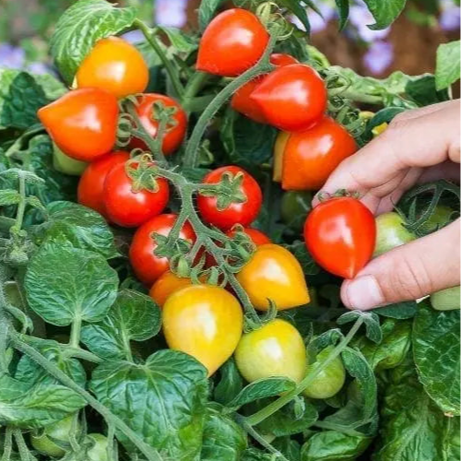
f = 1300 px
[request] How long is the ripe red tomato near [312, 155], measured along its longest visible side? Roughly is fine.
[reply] 4 cm.
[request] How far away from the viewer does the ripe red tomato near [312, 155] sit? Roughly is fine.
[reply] 58 cm.
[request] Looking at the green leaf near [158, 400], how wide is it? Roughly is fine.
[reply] 4 cm.
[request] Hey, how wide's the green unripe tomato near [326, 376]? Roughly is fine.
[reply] 2 cm.
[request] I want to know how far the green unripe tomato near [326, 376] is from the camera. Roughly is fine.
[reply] 53 cm.
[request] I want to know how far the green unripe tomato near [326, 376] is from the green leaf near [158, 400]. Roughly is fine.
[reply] 9 cm.
